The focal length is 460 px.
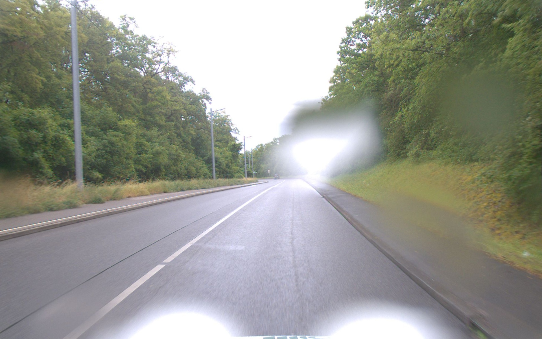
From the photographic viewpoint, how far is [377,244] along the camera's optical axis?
904 cm

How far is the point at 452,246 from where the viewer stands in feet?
26.3

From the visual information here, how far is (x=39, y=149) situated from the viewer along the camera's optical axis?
21403mm

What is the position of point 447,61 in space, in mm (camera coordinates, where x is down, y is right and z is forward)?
(-4894, 8354, 22190)

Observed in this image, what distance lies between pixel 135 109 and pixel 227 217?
32883 millimetres

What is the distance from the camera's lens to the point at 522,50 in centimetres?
1250

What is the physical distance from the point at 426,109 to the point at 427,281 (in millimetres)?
23011

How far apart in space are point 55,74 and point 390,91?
24231 mm

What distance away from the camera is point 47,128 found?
71.9 ft

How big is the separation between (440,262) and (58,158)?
20533 millimetres

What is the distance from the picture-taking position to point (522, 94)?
1165cm

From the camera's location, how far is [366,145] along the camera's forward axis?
47760mm

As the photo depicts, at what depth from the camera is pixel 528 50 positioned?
11.1 m

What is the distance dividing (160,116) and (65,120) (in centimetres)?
2782

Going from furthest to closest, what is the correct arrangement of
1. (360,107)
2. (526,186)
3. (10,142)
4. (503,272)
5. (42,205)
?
(360,107), (10,142), (42,205), (526,186), (503,272)

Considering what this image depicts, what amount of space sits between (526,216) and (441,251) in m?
4.51

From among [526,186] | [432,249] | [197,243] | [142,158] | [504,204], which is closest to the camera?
[432,249]

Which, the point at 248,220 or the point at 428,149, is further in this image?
the point at 428,149

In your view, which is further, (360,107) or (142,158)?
(360,107)

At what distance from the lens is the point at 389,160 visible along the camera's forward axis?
40.2 metres

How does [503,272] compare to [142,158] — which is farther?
[142,158]

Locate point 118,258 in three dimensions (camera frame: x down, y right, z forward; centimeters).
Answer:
(148, -265, 771)

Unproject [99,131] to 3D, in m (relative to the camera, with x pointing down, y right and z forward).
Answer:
(-2.11, -11.14, 28.84)
